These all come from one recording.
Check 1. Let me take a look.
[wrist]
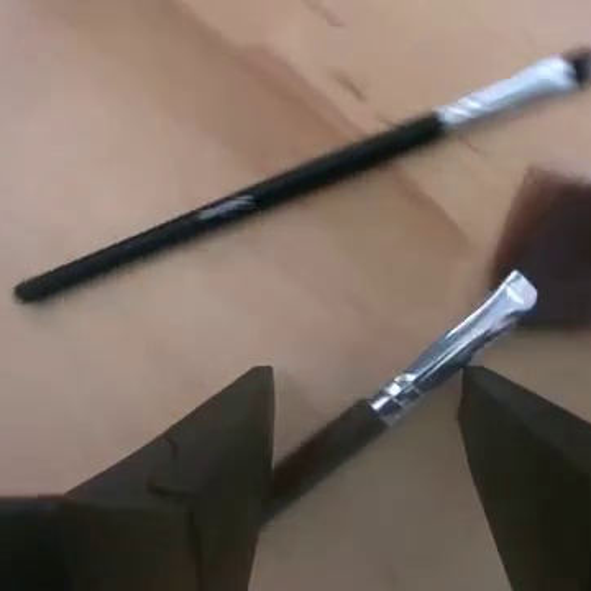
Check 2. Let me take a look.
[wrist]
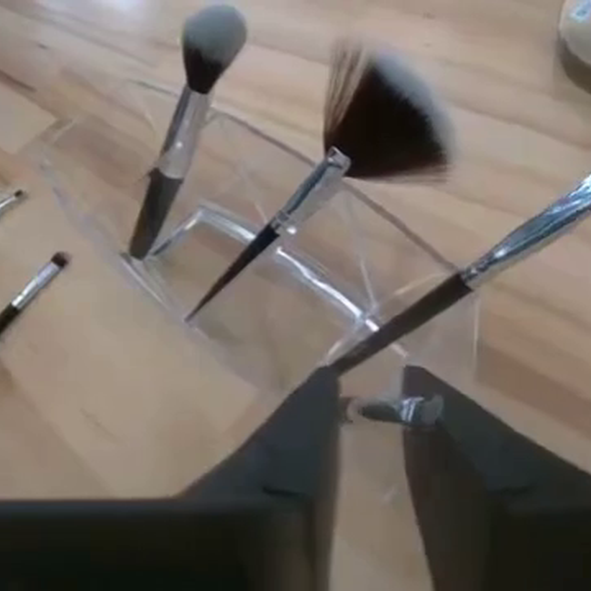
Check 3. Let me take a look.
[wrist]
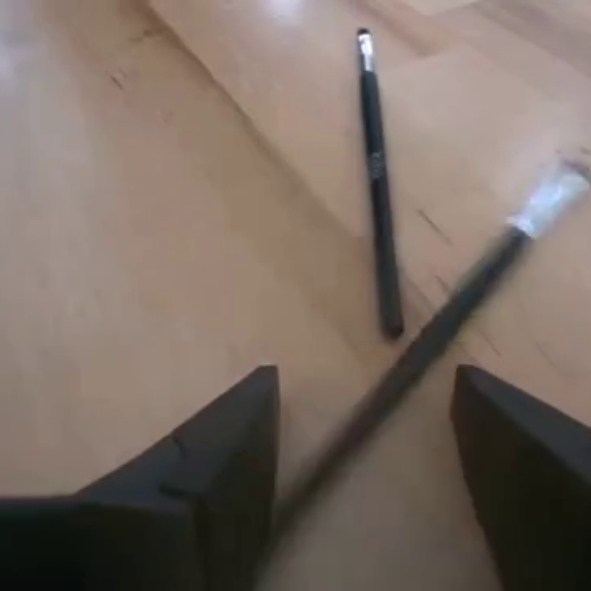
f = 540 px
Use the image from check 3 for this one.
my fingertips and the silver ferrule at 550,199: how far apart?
3.2 inches
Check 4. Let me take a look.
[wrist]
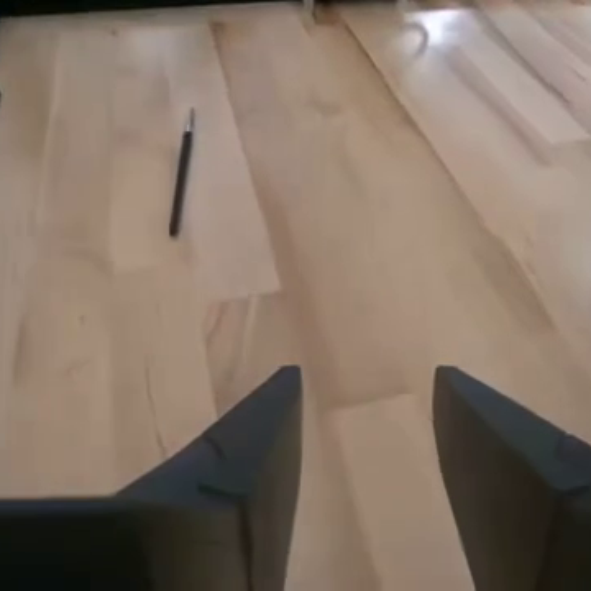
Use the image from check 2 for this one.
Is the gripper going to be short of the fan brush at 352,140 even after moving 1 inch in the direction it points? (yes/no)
yes
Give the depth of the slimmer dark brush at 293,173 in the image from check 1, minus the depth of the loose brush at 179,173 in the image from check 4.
-9.7 inches
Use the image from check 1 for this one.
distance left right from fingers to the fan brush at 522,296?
right by 1.2 inches
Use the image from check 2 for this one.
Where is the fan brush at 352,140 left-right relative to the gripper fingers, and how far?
left by 0.1 inches
